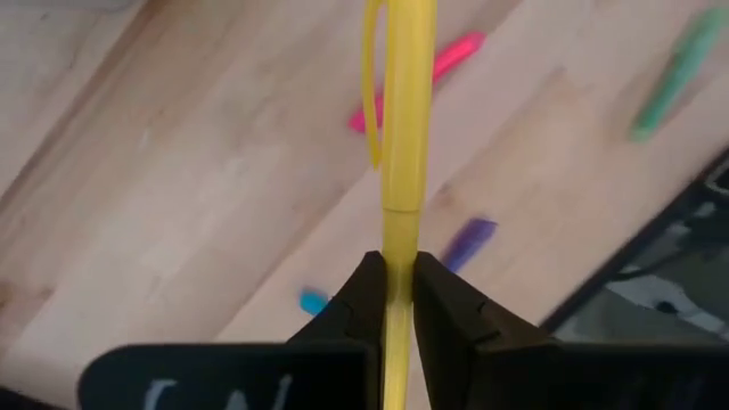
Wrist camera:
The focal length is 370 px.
From the viewpoint of this photo, the surface at (608, 185) is 26.2cm away.
The surface at (133, 79) lies at roughly 18.3cm from the camera.
In this image, the depth of the surface at (686, 357) is roughly 3.5cm.
Comparing the surface at (615, 273) and the surface at (265, 47), the more distant object is the surface at (615, 273).
Judging by eye, the surface at (584, 256) is 28.2cm from the camera.
In camera coordinates, the surface at (324, 121) has a depth of 20.9cm.
